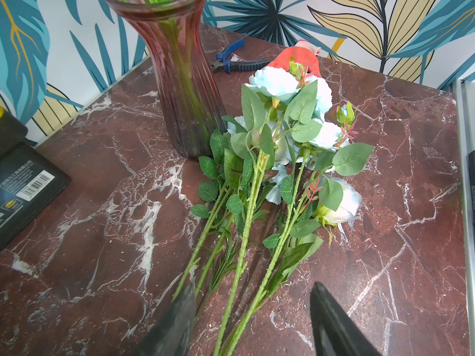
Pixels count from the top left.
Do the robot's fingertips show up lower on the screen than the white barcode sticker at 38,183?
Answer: Yes
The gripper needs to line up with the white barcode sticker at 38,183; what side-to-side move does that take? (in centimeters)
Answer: 30.6 cm left
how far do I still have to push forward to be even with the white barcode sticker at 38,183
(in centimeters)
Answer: 18.8 cm
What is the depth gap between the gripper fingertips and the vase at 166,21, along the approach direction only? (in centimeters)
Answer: 16.1 cm
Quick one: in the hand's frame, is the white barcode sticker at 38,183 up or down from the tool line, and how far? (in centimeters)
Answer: 4.7 cm down
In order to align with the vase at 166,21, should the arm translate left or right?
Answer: Left
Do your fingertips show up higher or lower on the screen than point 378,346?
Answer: Higher
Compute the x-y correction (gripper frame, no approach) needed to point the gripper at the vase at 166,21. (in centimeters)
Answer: 7.8 cm left, 12.5 cm up
